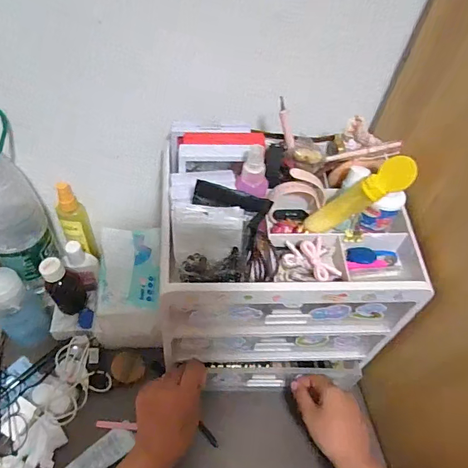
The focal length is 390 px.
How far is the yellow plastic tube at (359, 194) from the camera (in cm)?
40.8
